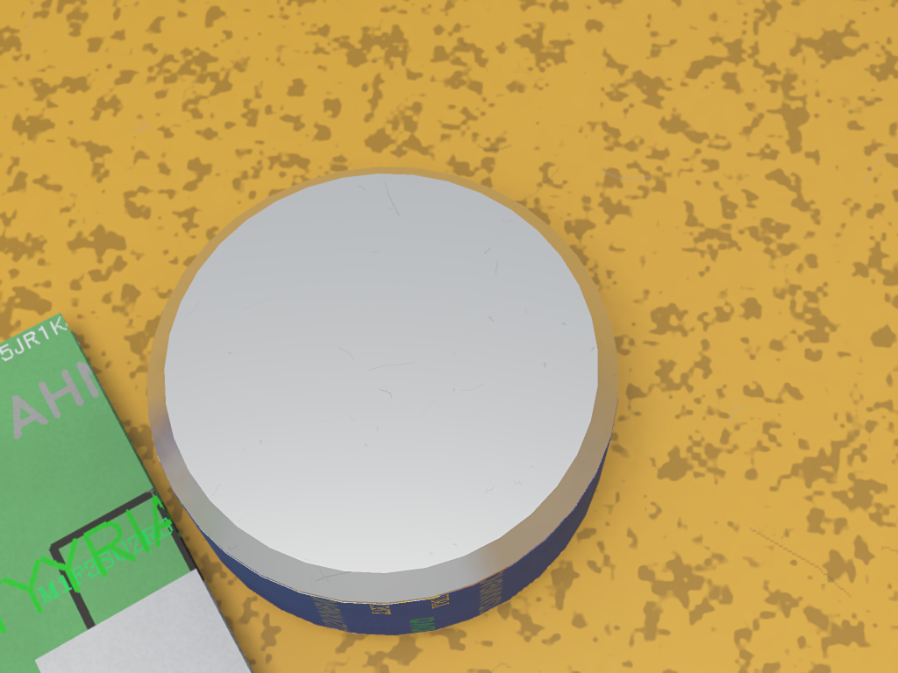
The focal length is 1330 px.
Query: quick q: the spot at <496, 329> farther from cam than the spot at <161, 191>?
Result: nope
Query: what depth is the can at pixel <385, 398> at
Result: I'd estimate 233 mm.
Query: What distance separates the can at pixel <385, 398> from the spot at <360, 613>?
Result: Roughly 38 mm in a straight line.
